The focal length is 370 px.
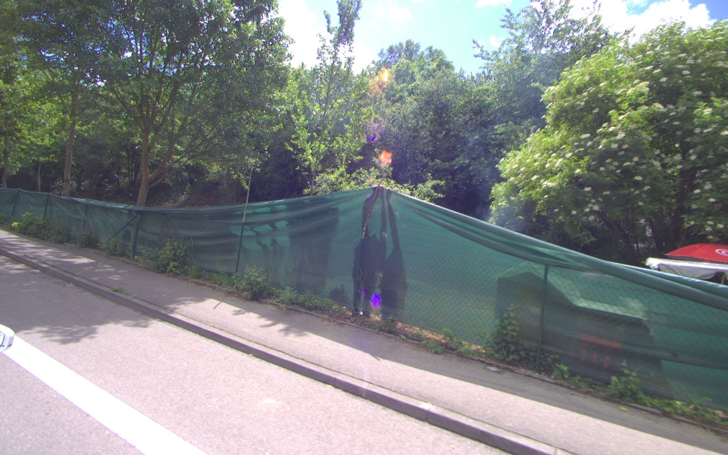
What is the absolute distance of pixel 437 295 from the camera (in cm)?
524

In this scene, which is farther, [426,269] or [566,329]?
[426,269]

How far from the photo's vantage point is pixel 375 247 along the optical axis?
5951 millimetres

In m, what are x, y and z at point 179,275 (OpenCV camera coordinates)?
(-4.04, 0.79, 8.13)

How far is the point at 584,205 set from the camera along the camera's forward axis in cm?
806

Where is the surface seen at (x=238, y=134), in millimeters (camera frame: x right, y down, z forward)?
(-3093, -2403, 9078)

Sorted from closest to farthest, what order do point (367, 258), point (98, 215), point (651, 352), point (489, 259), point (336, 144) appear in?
1. point (651, 352)
2. point (489, 259)
3. point (367, 258)
4. point (336, 144)
5. point (98, 215)

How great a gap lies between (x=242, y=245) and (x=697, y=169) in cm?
986

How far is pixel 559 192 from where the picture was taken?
26.3 ft

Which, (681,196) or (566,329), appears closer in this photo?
(566,329)

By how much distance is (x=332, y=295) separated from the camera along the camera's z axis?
6376 millimetres

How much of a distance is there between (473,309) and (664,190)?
5.44m

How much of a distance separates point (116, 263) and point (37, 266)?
59.1 inches

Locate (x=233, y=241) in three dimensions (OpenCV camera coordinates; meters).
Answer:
(-2.72, 0.08, 7.68)

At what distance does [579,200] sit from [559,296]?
4.44 metres

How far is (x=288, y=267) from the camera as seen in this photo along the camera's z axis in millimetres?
6949

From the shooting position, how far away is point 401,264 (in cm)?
572

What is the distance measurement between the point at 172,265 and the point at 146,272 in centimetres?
76

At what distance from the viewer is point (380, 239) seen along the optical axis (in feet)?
19.5

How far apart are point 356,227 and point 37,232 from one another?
454 inches

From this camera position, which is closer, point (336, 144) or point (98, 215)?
point (336, 144)

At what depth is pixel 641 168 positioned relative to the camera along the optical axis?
7.52 metres

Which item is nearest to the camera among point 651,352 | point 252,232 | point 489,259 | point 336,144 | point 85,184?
point 651,352
